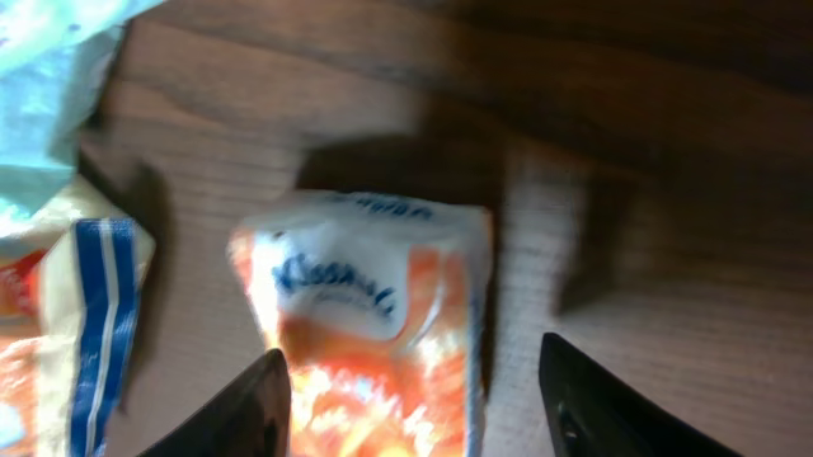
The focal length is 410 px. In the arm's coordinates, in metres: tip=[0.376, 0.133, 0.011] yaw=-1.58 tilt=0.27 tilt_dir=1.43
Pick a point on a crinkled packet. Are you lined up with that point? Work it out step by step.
Crinkled packet: at (74, 259)
Spot straight below the gripper: (401, 377)
Offset right in the image ~ -0.090 m
Offset up in the image ~ 0.018 m
Image right, in the arm's axes = (cos(yaw), sin(yaw)) = (cos(-1.58), sin(-1.58)) = (-0.009, -1.000)
Image up, in the arm's axes = (-sin(yaw), cos(yaw)) = (1.000, -0.009)
Move = offset right * image right + offset up * image up = -0.090 * (-0.009, -1.000) + 0.018 * (1.000, -0.009) = (0.019, 0.090) m
Goal = tip + move = (0.376, 0.133) + (0.019, 0.090) = (0.395, 0.223) m
Distance to move = sqrt(0.019**2 + 0.090**2) = 0.092 m
Lined up (within 0.02 m)? 0.092 >= 0.02, so no
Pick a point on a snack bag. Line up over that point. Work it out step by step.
Snack bag: at (362, 265)
Spot straight below the gripper: (401, 377)
Offset right in the image ~ -0.006 m
Offset up in the image ~ 0.031 m
Image right, in the arm's axes = (cos(yaw), sin(yaw)) = (cos(-1.58), sin(-1.58)) = (-0.009, -1.000)
Image up, in the arm's axes = (-sin(yaw), cos(yaw)) = (1.000, -0.009)
Move = offset right * image right + offset up * image up = -0.006 * (-0.009, -1.000) + 0.031 * (1.000, -0.009) = (0.031, 0.006) m
Goal = tip + move = (0.376, 0.133) + (0.031, 0.006) = (0.407, 0.139) m
Distance to move = sqrt(0.031**2 + 0.006**2) = 0.032 m
Lined up already (within 0.02 m)? 0.032 >= 0.02, so no
